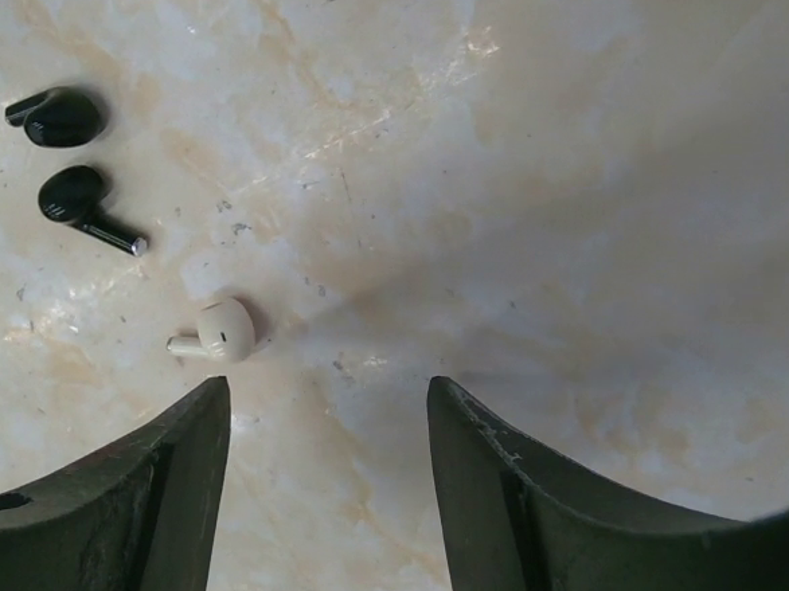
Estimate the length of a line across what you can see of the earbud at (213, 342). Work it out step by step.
Actual size ≈ 1.5 cm
Endpoints: (199, 314), (222, 361)
Size in pixels = sqrt((222 - 199)^2 + (361 - 314)^2) = 52 px
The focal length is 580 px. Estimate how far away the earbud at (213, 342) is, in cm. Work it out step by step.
Depth = focal length * actual size / size in pixels = 580 * 1.5 / 52 = 16.7 cm
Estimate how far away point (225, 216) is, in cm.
15.8
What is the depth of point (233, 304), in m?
0.164
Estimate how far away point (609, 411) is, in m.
0.144
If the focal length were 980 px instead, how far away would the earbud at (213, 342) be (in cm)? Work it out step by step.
Depth = focal length * actual size / size in pixels = 980 * 1.5 / 52 = 28.3 cm
